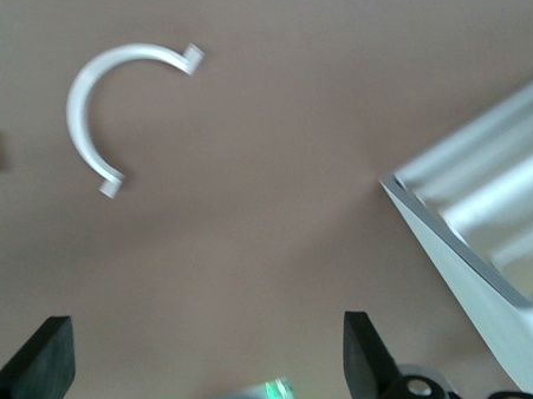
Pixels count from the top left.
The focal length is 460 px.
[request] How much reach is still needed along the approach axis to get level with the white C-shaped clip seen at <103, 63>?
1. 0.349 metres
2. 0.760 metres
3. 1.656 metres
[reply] 1.
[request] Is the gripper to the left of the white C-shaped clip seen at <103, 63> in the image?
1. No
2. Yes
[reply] 1.
